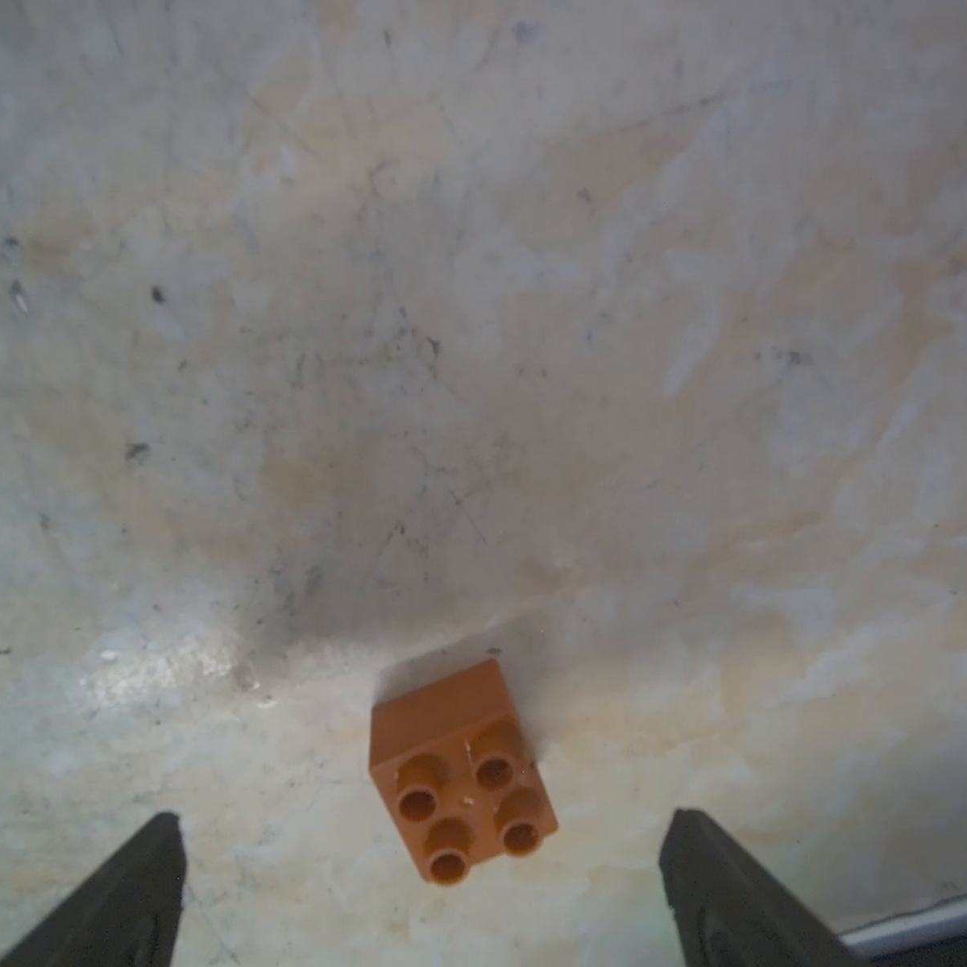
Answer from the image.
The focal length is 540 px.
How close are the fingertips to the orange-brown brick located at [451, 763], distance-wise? The orange-brown brick located at [451, 763] is 1.5 cm away.
